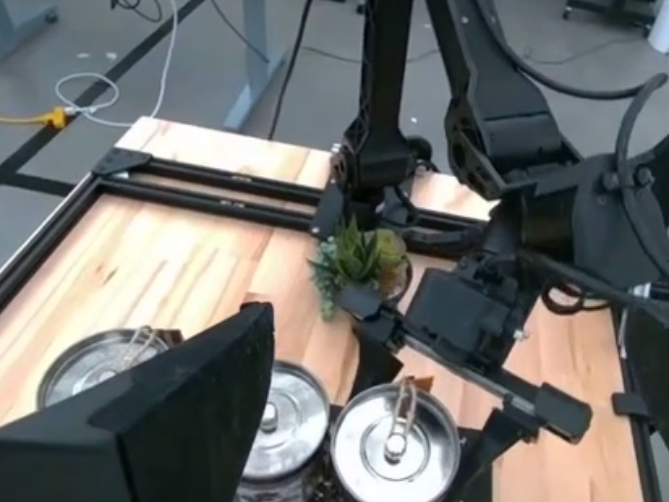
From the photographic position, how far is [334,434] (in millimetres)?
317

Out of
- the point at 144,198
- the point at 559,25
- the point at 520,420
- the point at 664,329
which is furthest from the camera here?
the point at 559,25

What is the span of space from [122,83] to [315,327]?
2370mm

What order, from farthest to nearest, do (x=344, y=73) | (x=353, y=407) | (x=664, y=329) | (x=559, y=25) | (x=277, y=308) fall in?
(x=559, y=25) > (x=344, y=73) > (x=277, y=308) > (x=353, y=407) > (x=664, y=329)

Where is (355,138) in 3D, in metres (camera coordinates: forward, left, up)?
(0.621, -0.027, 0.133)

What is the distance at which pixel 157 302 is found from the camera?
0.661m

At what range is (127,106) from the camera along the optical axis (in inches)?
98.15

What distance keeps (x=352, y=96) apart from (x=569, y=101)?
1218 millimetres

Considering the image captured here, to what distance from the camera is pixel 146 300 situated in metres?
0.662

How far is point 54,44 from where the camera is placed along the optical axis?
282.7cm

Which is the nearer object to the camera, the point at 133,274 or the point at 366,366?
the point at 366,366

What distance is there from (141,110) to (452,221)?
6.874 ft

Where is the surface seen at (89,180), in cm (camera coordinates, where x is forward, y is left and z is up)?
(77.9, 33.5, 9.9)

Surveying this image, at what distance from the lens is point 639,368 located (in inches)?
3.77

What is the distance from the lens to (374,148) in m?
0.611

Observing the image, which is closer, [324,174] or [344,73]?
[324,174]

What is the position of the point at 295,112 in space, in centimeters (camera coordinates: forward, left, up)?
(256.7, 17.8, 66.9)

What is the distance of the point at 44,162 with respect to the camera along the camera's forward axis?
2189mm

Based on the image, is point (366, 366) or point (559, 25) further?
point (559, 25)

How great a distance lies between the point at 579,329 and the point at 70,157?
2126 millimetres

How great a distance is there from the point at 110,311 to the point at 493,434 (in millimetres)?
493

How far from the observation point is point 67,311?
2.128 ft

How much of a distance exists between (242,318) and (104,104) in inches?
105.14
